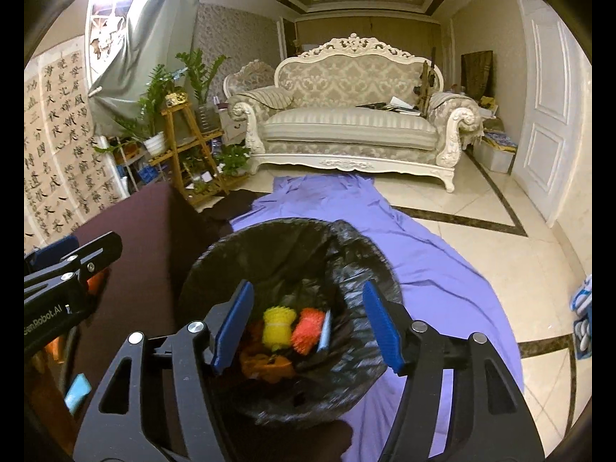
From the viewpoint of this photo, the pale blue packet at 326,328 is thirty centimetres away.
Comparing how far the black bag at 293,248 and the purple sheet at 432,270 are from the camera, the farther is the purple sheet.
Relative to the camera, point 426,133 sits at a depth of one hundred thirteen centimetres.
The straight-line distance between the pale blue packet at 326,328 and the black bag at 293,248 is thirteen centimetres.
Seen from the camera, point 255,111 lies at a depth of one hundred forty-three centimetres.
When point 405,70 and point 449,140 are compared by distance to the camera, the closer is point 449,140.
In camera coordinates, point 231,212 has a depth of one hundred thirty-five centimetres.
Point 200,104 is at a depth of one hundred sixteen centimetres.
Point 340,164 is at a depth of one hundred fifty centimetres.
